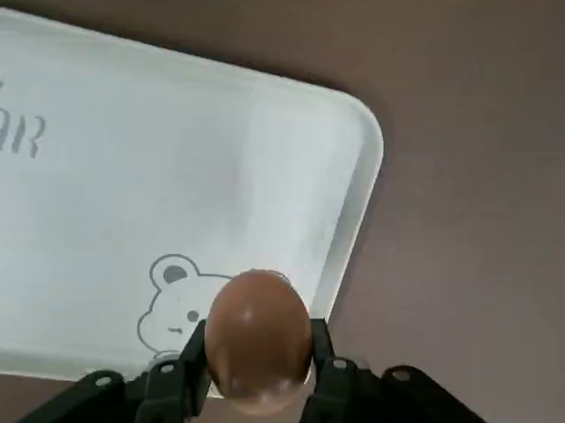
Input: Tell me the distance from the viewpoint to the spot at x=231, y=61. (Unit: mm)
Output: 181
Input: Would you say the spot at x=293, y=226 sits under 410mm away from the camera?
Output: yes
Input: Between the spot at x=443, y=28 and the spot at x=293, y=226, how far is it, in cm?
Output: 13.8
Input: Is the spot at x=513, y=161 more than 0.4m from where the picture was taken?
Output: no
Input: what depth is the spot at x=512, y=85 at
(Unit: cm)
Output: 19.5
